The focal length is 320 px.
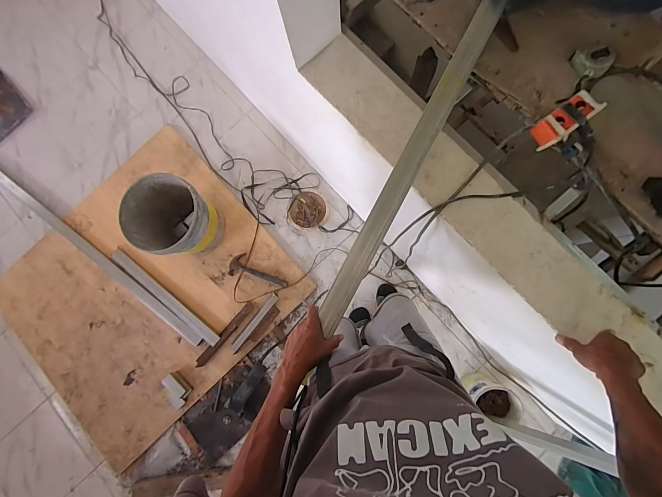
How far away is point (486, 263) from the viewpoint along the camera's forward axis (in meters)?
0.68

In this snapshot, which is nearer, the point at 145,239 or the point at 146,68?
the point at 145,239

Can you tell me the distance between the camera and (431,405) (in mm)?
392

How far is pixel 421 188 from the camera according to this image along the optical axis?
69.6 cm

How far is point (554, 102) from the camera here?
2.248 feet

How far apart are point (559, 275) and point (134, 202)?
1.36 metres

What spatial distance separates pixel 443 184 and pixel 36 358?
187.9 cm

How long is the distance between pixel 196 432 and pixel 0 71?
207.5cm

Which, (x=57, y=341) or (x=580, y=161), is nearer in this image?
(x=580, y=161)

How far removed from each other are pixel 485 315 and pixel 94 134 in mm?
1887

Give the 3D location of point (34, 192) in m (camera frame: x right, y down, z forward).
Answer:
(-1.444, -0.274, 1.540)

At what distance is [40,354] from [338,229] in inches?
58.40

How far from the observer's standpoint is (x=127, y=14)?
1.63 metres

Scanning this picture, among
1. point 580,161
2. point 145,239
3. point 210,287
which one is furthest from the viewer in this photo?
point 210,287

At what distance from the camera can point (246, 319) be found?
1389 millimetres

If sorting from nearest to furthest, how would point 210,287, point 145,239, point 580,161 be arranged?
point 580,161 → point 145,239 → point 210,287

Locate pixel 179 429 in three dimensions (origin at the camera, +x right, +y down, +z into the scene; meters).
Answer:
(-0.654, 0.781, 1.365)

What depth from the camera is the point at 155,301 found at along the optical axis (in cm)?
143.8

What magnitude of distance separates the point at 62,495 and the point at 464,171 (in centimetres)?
207.6

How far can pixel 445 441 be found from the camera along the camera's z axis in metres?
0.35

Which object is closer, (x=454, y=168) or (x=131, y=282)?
(x=454, y=168)

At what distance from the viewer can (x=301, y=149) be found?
1441 mm

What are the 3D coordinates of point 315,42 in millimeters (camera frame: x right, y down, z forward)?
(-35, -464, 713)
